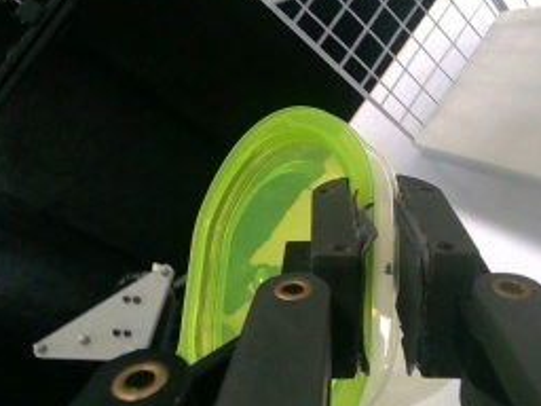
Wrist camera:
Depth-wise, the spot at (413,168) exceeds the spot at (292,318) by 34cm.
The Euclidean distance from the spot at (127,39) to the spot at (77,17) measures 11cm.
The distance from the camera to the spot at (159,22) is 113cm.
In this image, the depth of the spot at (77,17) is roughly 107cm.
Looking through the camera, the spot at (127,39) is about 112cm away.
